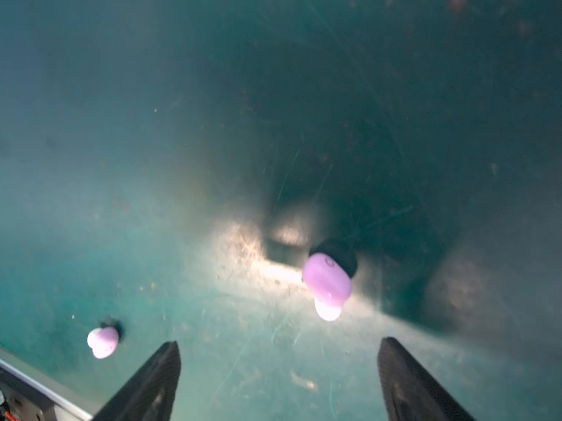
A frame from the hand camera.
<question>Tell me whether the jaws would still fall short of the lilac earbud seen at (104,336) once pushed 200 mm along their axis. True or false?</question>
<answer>false</answer>
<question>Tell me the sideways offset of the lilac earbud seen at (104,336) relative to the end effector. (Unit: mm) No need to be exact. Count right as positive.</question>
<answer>-117</answer>
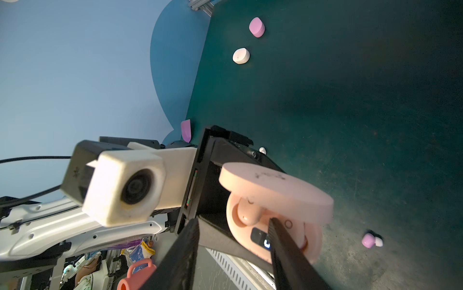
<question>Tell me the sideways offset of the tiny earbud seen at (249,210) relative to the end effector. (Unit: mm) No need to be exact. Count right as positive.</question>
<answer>11</answer>
